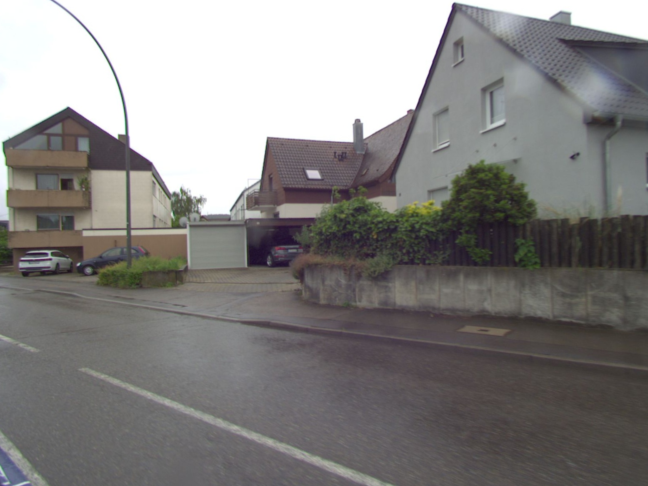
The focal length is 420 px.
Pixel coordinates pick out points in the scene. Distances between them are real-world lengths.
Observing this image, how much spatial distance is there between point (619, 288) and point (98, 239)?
25.3 meters

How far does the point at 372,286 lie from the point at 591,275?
4.05m

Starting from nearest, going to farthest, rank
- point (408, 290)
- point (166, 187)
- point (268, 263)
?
1. point (408, 290)
2. point (268, 263)
3. point (166, 187)

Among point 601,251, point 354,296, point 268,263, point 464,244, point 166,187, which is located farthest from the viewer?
point 166,187

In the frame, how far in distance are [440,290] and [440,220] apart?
1.34m

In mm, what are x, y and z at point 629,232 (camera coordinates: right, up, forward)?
(4698, 157, 6485)

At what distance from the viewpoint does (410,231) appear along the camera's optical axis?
28.1ft

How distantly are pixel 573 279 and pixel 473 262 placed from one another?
64.1 inches

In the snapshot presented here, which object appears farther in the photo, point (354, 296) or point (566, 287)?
point (354, 296)

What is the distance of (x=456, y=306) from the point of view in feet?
26.5

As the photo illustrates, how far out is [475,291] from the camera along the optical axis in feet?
25.7

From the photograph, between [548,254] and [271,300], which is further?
[271,300]

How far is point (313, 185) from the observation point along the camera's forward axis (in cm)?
2655

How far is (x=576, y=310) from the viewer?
6852 millimetres

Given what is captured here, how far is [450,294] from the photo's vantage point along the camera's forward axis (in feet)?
26.6

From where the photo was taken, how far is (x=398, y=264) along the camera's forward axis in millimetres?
8772

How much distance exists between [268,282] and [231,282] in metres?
1.64

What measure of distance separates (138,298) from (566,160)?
12100mm

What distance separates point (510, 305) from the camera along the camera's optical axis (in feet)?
24.5

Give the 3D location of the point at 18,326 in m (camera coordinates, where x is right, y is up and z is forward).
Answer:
(-5.95, -1.59, 8.01)

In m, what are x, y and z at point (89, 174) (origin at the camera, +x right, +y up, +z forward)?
(-16.88, 4.77, 29.65)

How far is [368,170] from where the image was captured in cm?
2662

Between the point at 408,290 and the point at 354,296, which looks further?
the point at 354,296
